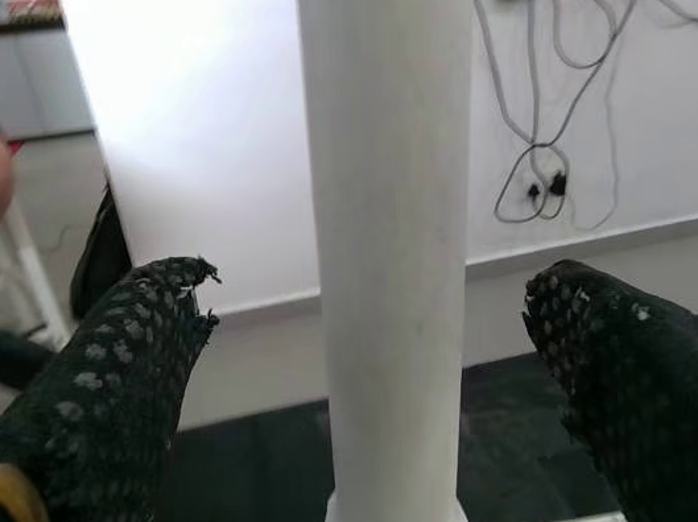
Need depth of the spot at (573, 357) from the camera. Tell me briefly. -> Approximately 8.7 centimeters.
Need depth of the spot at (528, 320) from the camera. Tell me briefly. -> Approximately 10.4 centimeters.
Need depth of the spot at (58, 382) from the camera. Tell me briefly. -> Approximately 6.3 centimeters.
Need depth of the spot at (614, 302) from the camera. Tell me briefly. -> Approximately 8.4 centimeters.
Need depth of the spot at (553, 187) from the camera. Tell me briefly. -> Approximately 158.2 centimeters.
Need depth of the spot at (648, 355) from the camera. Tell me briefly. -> Approximately 7.4 centimeters.
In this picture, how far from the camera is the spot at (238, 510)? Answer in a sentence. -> Its depth is about 23.7 centimeters.
